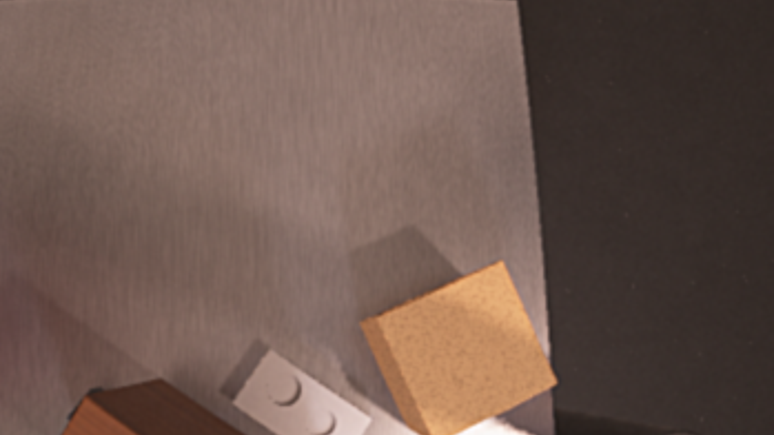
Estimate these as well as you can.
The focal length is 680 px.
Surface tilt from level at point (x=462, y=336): 0 degrees
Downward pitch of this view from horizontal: 76 degrees
